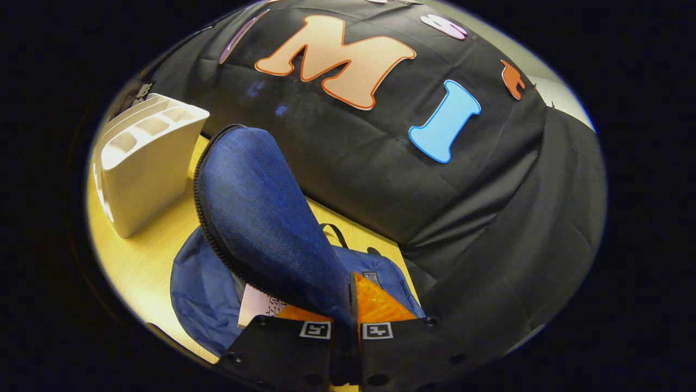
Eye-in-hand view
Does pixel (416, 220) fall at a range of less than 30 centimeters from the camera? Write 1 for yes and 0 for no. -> 0
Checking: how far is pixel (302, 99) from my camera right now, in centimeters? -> It's 39.0 centimeters away.
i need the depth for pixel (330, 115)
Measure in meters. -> I'd say 0.419 meters.
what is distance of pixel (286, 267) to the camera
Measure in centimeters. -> The depth is 7.8 centimeters.
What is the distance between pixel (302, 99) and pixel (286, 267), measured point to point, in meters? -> Around 0.481 meters, point to point.
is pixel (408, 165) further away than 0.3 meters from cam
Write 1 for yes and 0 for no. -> 1
